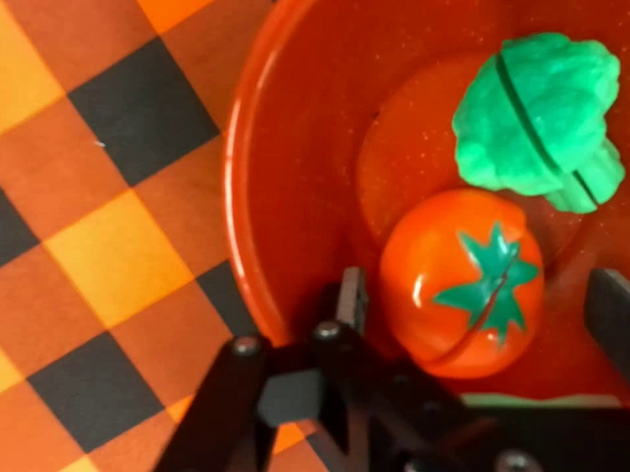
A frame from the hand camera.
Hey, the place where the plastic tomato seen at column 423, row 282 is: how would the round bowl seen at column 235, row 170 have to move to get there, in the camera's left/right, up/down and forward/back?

right 5.6 centimeters / down 3.4 centimeters / forward 1.4 centimeters

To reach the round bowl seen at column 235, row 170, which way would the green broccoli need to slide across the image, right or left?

left

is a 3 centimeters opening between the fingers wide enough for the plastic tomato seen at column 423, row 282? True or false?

false

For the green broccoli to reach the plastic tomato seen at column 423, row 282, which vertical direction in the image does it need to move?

down

